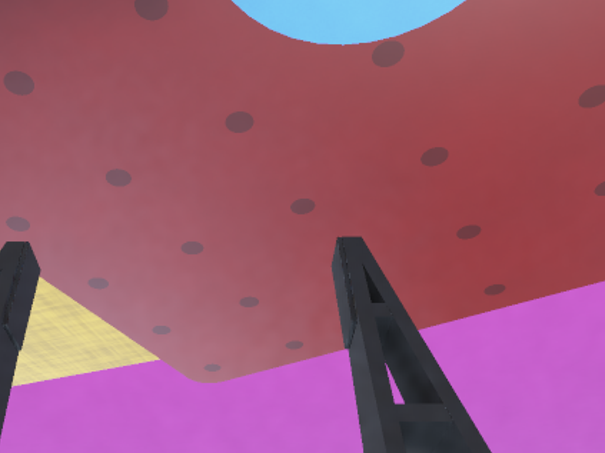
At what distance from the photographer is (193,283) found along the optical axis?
1.032 ft

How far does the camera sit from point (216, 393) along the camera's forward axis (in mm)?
2348

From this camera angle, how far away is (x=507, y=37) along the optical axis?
21.7 centimetres

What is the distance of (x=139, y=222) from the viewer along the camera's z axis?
0.270m

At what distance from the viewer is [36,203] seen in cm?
25.1

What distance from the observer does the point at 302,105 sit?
8.98 inches

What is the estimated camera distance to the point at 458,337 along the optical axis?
214.6cm
